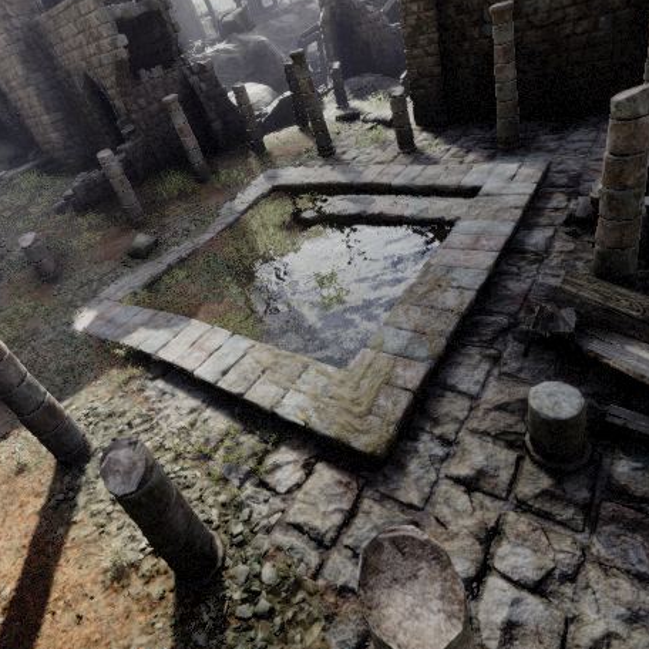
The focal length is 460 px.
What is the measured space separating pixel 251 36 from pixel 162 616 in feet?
112

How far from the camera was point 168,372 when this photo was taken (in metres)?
9.34

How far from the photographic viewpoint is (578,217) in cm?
976

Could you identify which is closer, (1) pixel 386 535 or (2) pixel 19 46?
(1) pixel 386 535

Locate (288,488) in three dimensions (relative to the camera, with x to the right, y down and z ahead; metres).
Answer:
(-0.55, 2.32, 6.74)

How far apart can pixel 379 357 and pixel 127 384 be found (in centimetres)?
530

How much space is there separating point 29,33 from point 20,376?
60.6 feet

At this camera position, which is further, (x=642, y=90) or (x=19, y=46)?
(x=19, y=46)

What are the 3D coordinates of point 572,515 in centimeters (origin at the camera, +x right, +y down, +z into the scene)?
(280, 214, 564)

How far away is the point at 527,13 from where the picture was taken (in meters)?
13.9

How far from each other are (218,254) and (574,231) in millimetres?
9229

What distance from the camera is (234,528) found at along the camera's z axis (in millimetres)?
6406

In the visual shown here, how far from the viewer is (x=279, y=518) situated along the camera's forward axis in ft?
21.0

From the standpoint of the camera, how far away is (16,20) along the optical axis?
1686cm

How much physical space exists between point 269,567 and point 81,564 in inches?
105

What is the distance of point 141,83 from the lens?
669 inches

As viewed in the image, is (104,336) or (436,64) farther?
(436,64)

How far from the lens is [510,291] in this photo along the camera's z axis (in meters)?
8.79

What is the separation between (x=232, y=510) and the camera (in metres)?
6.68

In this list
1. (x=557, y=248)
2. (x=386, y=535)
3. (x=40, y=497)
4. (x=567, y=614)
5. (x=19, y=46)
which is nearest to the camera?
(x=386, y=535)

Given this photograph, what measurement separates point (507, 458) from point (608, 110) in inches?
530

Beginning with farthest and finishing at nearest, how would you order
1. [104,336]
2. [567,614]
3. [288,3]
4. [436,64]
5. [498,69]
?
[288,3] > [436,64] > [498,69] > [104,336] > [567,614]

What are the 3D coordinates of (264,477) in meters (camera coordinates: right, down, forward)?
(-0.93, 2.25, 6.99)
